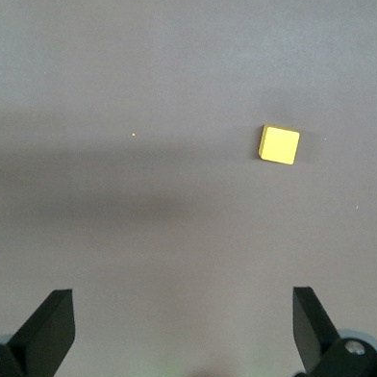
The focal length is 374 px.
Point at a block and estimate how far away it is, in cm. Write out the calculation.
Pixel: (280, 144)
Edge pixels: (259, 141), (297, 148)
Apparent span = sqrt((297 - 259)**2 + (148 - 141)**2) = 39 px
True span ~ 5.8 cm
Depth = focal length * true span / apparent span = 374 * 5.8 / 39 = 55.6 cm
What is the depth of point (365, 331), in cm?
65.9
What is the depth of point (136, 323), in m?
0.671
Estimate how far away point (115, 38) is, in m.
0.584
